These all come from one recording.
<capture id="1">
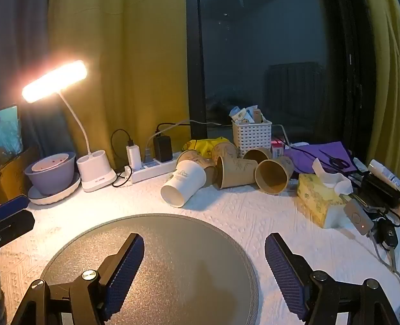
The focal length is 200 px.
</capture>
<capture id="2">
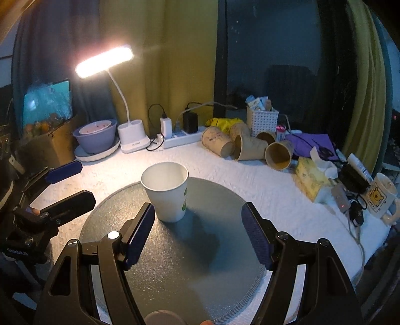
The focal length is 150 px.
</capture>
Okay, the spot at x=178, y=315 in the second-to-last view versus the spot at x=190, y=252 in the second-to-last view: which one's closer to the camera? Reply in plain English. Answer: Going with the spot at x=178, y=315 in the second-to-last view.
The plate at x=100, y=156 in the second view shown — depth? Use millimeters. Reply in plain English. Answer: About 414mm from the camera.
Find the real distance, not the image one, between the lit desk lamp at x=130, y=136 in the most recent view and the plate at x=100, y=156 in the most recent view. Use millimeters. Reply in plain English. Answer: Straight line: 128mm.
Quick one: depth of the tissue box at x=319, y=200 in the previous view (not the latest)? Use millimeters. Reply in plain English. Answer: Approximately 297mm.
